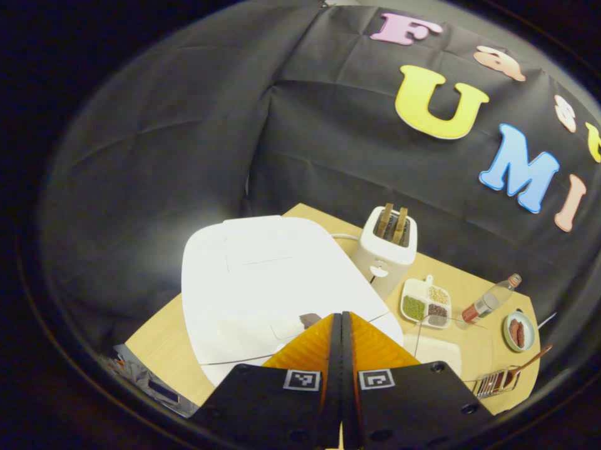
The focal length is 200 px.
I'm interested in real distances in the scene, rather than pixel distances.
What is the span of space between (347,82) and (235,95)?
1.438ft

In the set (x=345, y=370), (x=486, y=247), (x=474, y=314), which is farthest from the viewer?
(x=486, y=247)

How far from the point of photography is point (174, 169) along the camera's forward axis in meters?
0.60

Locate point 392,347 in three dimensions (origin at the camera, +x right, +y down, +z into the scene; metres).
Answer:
(0.046, 0.077, 0.080)

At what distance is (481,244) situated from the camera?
58.5 centimetres

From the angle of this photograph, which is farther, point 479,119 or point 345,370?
point 479,119

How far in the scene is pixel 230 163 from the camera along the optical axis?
0.78m

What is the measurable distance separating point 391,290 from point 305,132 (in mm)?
738

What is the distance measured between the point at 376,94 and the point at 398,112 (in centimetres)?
11.7

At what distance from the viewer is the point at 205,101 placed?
526 millimetres

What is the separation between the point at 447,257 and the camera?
69.4 cm

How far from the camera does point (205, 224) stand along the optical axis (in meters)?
0.84

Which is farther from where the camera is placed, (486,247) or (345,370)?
(486,247)

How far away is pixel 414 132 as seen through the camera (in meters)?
0.56

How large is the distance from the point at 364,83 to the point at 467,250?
35.84 inches

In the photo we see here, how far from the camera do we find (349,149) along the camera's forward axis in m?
0.70

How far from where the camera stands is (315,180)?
2.726 ft

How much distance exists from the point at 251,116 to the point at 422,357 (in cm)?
108.4

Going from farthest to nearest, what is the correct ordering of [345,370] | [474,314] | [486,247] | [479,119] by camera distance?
1. [486,247]
2. [479,119]
3. [474,314]
4. [345,370]

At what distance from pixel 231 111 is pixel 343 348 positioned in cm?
85.4

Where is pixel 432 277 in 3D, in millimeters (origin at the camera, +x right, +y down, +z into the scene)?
(434, 204, 537)

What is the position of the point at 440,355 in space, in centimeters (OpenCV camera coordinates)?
(31.9, 37.1, 29.4)

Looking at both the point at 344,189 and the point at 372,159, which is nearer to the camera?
the point at 372,159
